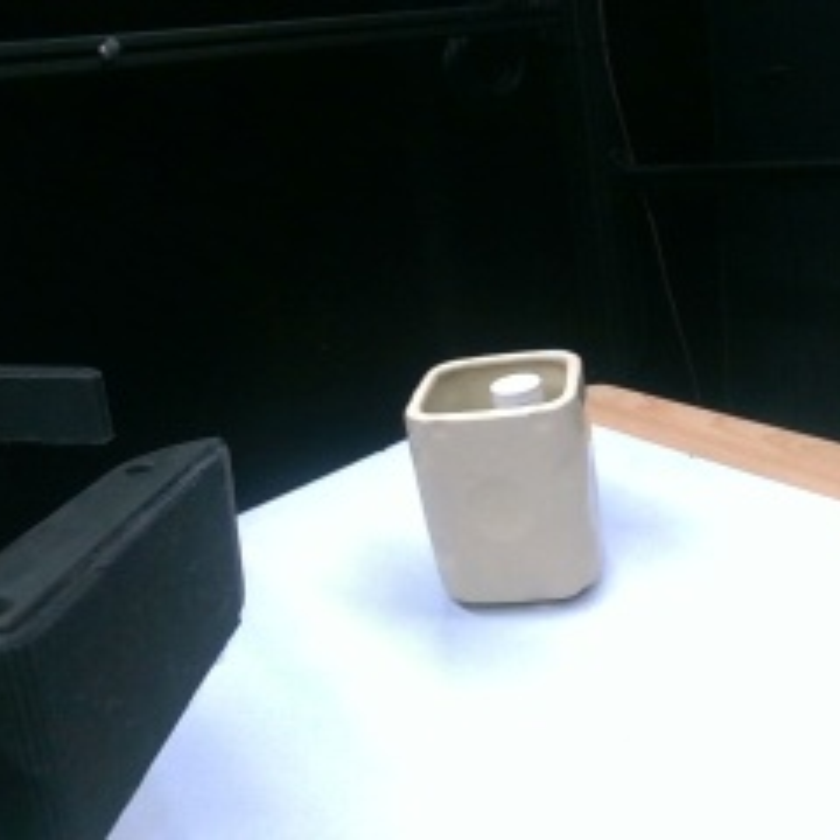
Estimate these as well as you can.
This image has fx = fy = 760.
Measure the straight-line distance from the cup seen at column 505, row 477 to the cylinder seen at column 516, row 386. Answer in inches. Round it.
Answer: 2
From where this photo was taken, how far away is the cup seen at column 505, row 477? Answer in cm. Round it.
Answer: 35
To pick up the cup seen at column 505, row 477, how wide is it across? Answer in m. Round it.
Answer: 0.08
